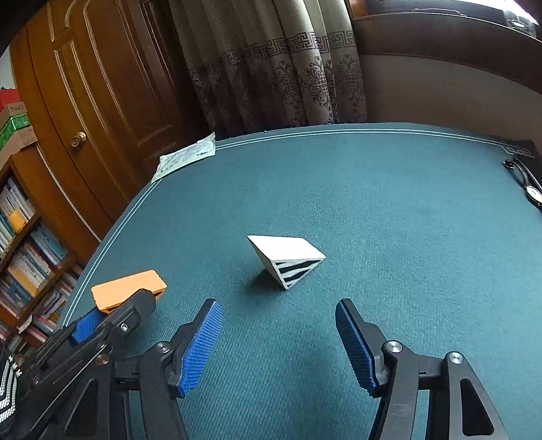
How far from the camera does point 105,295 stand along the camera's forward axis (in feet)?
0.405

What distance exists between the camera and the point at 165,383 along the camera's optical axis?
0.052 metres

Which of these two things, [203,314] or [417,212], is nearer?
[203,314]

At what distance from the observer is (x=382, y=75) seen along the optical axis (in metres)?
0.430

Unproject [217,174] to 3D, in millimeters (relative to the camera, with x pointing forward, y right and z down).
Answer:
(333, -81, -70)

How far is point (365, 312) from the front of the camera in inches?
5.14

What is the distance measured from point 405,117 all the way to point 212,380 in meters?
0.625

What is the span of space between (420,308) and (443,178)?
163 millimetres

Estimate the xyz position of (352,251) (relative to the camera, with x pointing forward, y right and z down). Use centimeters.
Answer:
(16.9, 6.4, 2.5)

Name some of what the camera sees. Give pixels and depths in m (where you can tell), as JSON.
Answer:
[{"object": "white wedge", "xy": [286, 258], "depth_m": 0.143}, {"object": "bookshelf", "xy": [19, 235]}, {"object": "dark strap", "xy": [535, 194]}]

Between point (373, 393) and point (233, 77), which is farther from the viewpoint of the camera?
point (233, 77)

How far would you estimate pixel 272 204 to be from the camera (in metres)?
0.240

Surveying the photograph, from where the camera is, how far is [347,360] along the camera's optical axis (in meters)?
0.111

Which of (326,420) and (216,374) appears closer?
(326,420)

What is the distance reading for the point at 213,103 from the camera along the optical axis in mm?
745

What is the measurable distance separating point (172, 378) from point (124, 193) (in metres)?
1.047

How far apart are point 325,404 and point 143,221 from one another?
33.0 centimetres

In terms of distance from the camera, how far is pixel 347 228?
0.616 ft
